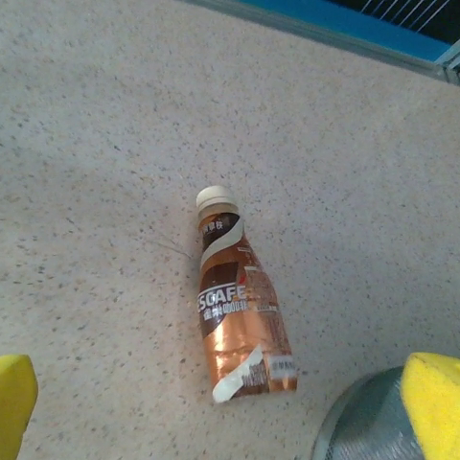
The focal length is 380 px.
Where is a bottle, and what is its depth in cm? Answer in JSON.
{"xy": [247, 352], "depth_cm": 23.7}
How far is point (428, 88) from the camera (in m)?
0.528
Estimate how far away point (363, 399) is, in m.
0.292
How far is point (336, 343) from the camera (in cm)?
33.0
